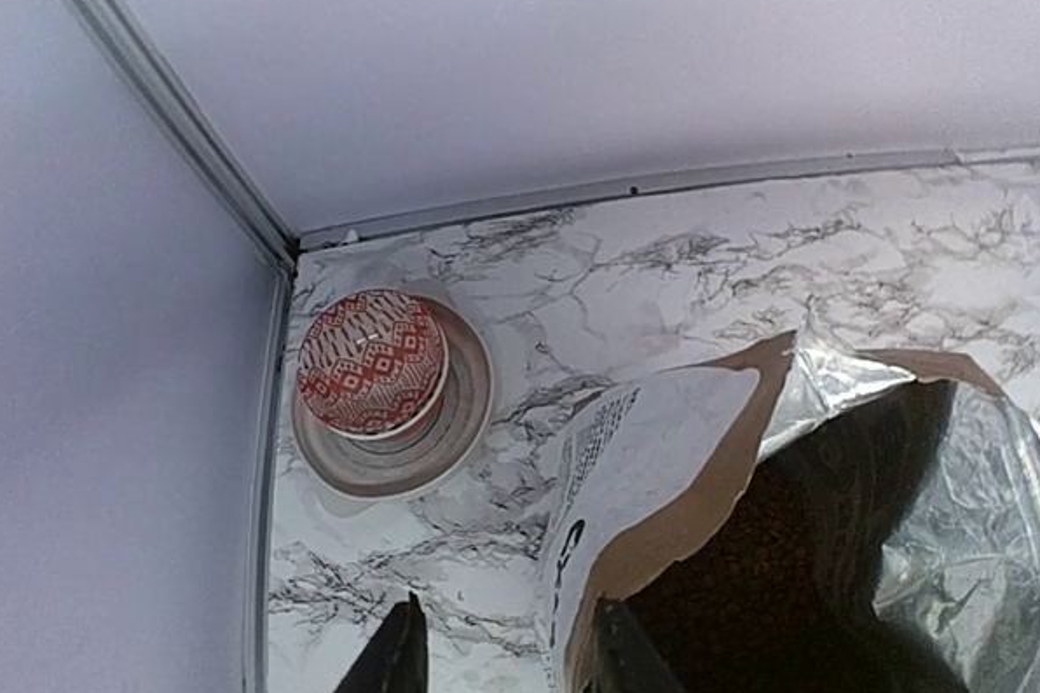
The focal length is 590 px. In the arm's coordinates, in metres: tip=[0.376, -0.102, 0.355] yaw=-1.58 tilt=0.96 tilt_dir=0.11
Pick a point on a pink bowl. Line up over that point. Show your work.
Pink bowl: pixel (374, 356)
Going straight down, the gripper lands at: (592, 624)
Error right in the image ≈ -0.155 m
Error up in the image ≈ 0.204 m
Image right, in the arm's axes = (cos(yaw), sin(yaw)) = (cos(-1.58), sin(-1.58)) = (-0.009, -1.000)
Image up, in the arm's axes = (-sin(yaw), cos(yaw)) = (1.000, -0.009)
Move = error right × image right + error up × image up = -0.155 × (-0.009, -1.000) + 0.204 × (1.000, -0.009) = (0.205, 0.153) m
Goal = tip + move = (0.376, -0.102) + (0.205, 0.153) = (0.581, 0.051) m
Distance to move = √(0.205² + 0.153²) = 0.256 m
Lined up already (within 0.02 m)? 0.256 ≥ 0.02, so no
